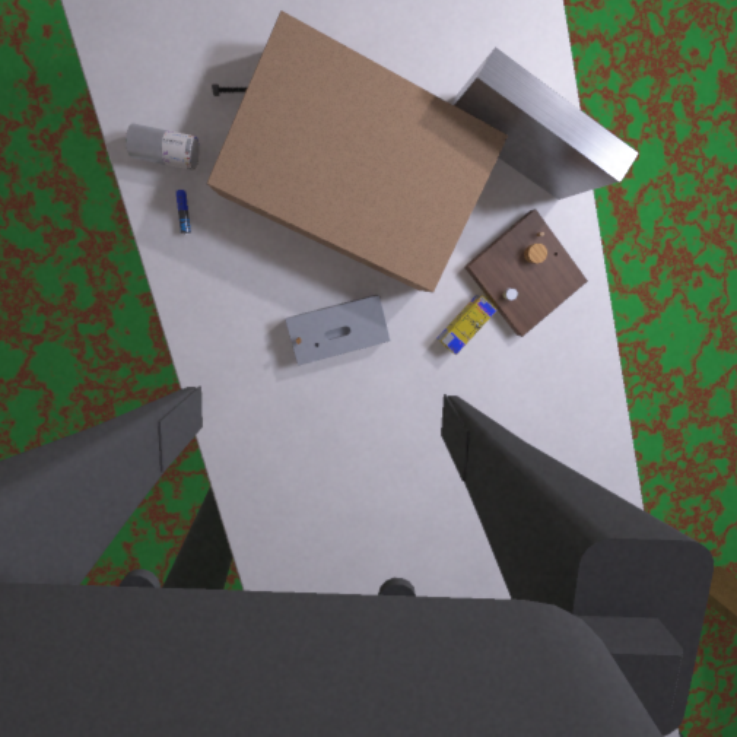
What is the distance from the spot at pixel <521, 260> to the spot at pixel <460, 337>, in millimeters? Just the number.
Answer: 112
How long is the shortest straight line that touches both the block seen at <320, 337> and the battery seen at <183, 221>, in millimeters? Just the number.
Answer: 135
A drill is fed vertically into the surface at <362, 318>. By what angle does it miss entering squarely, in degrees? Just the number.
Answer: 0
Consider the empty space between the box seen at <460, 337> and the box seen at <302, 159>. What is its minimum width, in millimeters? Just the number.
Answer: 53
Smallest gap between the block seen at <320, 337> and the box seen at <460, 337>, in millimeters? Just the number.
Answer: 58
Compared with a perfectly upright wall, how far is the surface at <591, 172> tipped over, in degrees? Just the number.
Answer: 0
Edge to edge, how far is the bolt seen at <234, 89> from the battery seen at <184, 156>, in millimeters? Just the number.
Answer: 48
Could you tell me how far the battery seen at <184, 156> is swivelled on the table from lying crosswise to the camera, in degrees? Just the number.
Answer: 10
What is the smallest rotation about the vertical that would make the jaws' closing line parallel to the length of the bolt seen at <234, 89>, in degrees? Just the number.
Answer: 4
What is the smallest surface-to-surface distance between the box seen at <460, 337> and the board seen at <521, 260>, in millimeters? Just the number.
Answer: 6
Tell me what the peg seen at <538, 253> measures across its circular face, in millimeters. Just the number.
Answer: 22
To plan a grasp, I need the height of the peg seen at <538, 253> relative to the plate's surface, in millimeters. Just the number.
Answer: 11
